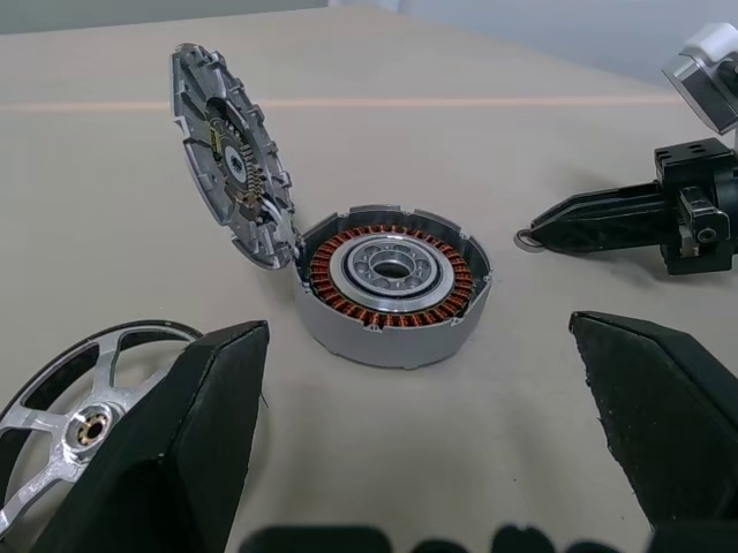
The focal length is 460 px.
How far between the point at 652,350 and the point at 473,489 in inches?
3.84

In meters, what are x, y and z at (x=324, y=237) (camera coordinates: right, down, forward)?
(-0.021, -0.020, 0.215)

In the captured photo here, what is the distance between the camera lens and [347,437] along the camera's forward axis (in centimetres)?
16.4

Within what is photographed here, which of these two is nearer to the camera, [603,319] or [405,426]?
[603,319]

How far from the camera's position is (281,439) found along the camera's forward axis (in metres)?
0.160

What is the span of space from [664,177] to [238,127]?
0.672ft

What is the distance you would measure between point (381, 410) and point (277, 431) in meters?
0.040

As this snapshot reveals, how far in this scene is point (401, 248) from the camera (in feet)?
0.678

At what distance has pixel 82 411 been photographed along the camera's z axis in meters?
0.139

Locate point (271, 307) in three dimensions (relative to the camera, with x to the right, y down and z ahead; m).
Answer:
(-0.046, 0.012, 0.213)

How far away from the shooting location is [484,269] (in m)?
0.199

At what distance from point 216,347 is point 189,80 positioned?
106 mm

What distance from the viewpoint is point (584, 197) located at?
249 millimetres

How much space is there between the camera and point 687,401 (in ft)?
0.219

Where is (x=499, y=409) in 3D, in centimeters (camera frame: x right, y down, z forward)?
(5.2, 5.2, 18.1)

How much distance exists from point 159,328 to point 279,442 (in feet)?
0.199

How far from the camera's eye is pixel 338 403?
176 mm

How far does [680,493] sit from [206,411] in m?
0.074

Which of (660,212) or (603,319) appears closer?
(603,319)

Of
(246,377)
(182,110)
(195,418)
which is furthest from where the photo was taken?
(182,110)

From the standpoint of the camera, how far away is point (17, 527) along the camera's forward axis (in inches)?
5.02

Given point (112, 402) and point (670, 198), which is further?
point (670, 198)

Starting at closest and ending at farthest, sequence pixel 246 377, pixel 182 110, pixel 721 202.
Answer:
pixel 246 377 < pixel 182 110 < pixel 721 202
